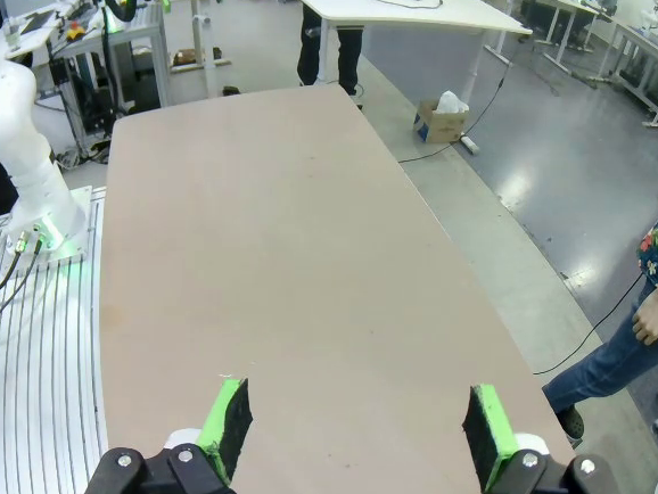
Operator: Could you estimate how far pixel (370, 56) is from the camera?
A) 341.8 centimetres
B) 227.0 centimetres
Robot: A)
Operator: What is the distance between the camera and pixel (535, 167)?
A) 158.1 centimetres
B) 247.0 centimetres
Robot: B)
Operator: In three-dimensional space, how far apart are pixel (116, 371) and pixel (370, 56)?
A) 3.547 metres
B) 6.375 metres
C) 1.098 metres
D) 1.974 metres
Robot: A)
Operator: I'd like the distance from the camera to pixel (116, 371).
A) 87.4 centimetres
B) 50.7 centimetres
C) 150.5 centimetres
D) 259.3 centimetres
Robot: B)
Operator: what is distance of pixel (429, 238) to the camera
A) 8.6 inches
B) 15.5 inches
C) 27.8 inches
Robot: C)
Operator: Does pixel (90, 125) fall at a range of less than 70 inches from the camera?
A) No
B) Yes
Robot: A)
